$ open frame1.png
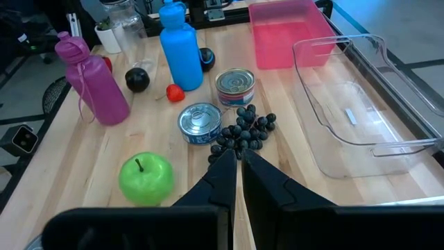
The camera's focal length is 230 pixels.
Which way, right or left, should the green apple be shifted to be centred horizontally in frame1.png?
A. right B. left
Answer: A
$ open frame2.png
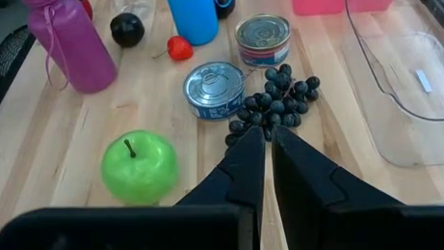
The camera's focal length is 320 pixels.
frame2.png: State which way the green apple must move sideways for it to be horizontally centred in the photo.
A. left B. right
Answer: B
